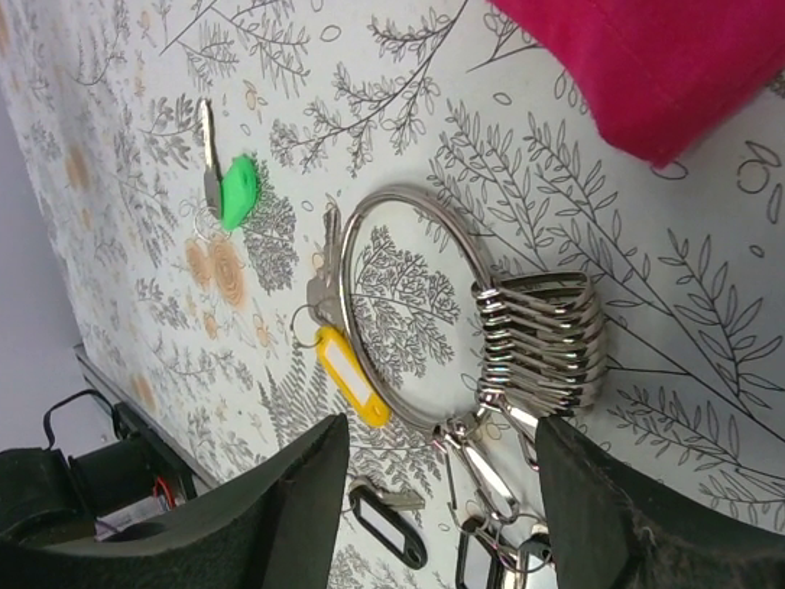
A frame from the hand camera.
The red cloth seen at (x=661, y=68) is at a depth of 0.10 m.
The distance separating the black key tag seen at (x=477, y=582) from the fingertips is 0.09 m.
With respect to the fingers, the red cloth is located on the right.
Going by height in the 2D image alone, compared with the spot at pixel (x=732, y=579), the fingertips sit higher.
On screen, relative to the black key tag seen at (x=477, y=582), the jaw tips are higher.
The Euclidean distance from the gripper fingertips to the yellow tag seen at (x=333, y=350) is 0.10 m.
